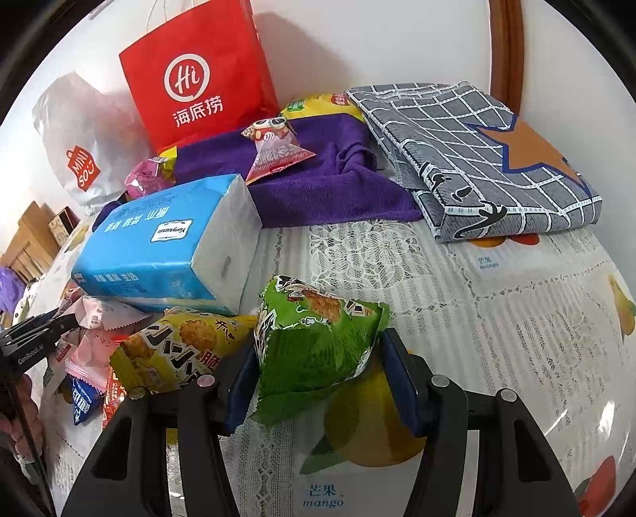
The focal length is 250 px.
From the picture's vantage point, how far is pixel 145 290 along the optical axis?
12.4cm

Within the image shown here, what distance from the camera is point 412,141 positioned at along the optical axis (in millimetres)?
174

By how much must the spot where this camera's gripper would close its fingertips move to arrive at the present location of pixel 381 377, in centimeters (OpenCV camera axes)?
(2.7, 1.6, -1.9)

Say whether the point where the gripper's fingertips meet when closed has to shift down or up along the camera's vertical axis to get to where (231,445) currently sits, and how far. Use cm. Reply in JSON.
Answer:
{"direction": "down", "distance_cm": 5.0}

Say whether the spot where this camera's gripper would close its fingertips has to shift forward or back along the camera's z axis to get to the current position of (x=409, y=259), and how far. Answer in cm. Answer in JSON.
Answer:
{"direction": "forward", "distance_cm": 2.6}

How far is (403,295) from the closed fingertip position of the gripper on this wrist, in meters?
0.052

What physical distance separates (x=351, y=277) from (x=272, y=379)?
88mm

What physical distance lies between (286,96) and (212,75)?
0.163 meters

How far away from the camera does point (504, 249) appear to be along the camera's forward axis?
14.9 cm

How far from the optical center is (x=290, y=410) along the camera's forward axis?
95 mm

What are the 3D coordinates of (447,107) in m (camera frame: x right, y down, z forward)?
(0.191, -0.251, 0.279)

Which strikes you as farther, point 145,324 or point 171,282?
point 145,324

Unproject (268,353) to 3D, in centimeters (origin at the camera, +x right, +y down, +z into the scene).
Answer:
(-1.9, 2.8, 7.9)

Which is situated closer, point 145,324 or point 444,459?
point 444,459

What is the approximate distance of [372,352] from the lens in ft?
0.355

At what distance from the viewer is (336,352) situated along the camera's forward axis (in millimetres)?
87

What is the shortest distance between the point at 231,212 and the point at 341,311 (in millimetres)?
95

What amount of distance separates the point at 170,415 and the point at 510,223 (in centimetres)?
21.8

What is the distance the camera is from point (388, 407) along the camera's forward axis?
0.098 metres

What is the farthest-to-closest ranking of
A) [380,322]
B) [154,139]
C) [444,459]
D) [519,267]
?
[154,139] > [519,267] > [380,322] > [444,459]

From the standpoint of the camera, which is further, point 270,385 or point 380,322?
point 380,322

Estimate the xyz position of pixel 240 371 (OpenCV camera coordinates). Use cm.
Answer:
(-3.0, 3.6, 8.0)

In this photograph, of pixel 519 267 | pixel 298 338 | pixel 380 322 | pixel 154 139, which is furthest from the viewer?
pixel 154 139

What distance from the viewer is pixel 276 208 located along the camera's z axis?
0.183m

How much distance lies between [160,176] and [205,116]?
0.448ft

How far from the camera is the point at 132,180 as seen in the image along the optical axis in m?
0.227

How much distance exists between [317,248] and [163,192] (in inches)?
4.99
